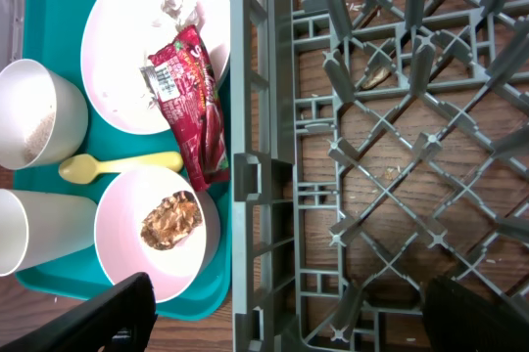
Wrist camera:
After a left-right flip of the image, is the white cup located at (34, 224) to the left or right of the red foil wrapper?
=> right
If the picture were rotated 90 degrees clockwise, would the red foil wrapper appear above or below the white cup?
=> below
